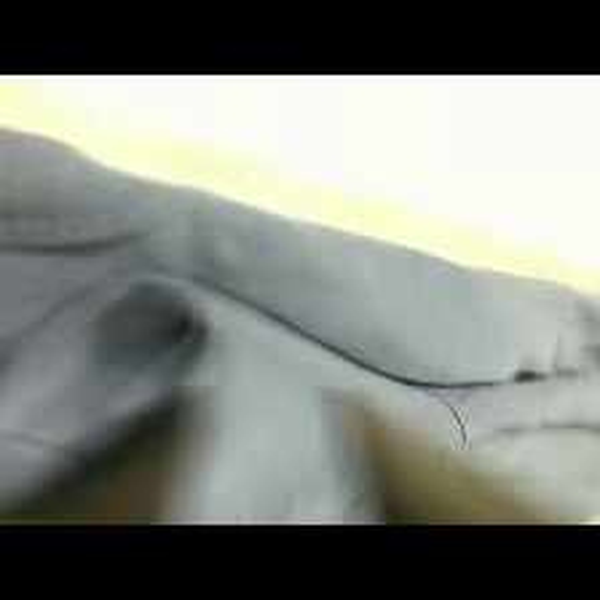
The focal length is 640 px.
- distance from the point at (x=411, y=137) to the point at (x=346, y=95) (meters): 0.04
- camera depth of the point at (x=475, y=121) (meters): 0.30
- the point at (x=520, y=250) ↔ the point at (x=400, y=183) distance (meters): 0.11
